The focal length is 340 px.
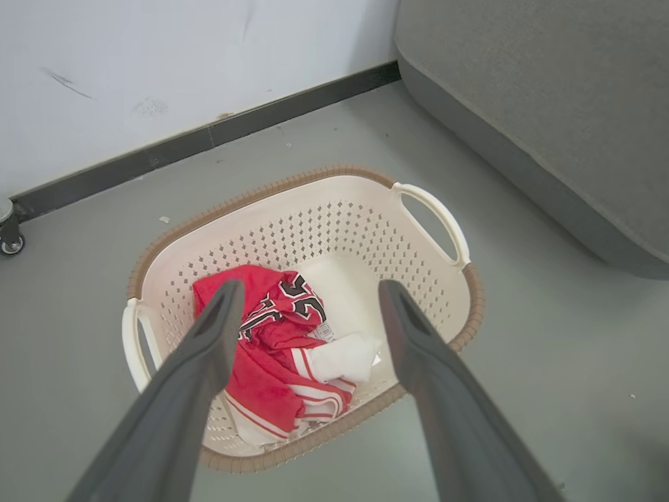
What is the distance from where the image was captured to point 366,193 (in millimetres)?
386

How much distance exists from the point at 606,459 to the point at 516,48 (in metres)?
0.475

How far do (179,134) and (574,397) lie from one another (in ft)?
2.154

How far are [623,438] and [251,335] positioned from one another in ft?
1.420

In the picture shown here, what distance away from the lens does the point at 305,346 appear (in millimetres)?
359

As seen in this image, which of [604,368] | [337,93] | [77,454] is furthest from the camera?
[337,93]

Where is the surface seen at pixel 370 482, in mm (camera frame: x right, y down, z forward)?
(36, 236, 351)

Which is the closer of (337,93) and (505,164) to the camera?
(505,164)

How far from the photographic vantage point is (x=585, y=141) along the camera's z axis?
0.384 meters

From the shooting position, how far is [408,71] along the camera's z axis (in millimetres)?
571

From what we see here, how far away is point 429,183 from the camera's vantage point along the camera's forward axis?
574 millimetres

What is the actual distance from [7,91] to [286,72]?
379 mm

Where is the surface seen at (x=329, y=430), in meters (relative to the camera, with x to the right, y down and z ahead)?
(-0.003, 0.128, 0.245)

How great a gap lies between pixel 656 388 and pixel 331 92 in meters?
0.659

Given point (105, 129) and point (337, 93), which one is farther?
point (337, 93)

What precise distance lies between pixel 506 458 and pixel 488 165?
626mm

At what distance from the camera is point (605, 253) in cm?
45.5

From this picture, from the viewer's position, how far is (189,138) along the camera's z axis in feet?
1.798

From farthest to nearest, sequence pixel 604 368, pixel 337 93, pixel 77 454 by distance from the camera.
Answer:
pixel 337 93, pixel 604 368, pixel 77 454

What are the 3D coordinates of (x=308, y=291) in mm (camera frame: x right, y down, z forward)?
(-32, 49, 409)

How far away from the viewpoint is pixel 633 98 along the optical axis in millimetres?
329

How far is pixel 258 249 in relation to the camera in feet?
1.315

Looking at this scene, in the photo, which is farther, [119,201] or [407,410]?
[119,201]
